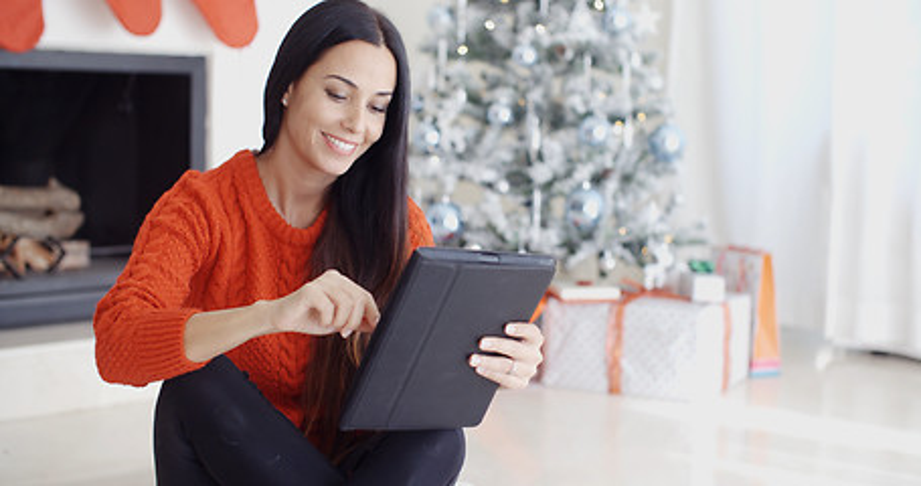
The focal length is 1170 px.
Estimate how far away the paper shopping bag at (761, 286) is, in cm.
314.3
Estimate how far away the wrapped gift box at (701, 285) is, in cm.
291.8
